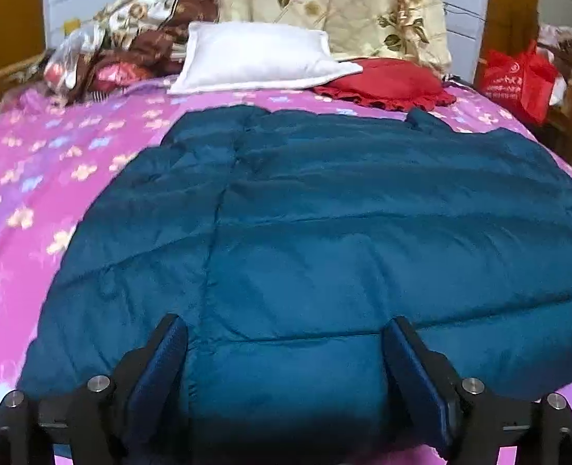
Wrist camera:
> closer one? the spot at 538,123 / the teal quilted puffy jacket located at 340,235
teal quilted puffy jacket located at 340,235
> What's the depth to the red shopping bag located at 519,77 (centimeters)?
88.6
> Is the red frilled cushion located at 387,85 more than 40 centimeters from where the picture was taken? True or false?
true
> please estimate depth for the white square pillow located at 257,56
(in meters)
0.654
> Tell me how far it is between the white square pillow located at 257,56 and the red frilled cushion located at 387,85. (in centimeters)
29.8
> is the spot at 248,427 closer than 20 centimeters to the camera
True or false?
true
